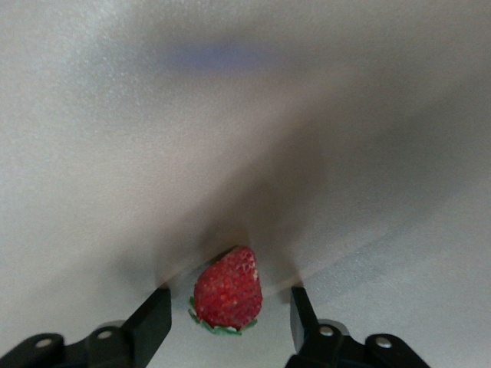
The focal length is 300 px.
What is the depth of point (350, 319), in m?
0.16
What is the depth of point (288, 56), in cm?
10.1
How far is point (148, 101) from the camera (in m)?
0.11
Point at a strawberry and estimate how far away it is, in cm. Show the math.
Location: (227, 300)
Opposite edges: (225, 255), (225, 333)
Apparent size = 333 - 255 = 78 px
Real size ≈ 3.1 cm
Distance = focal length × real size / apparent size = 300 × 3.1 / 78 = 11.9 cm
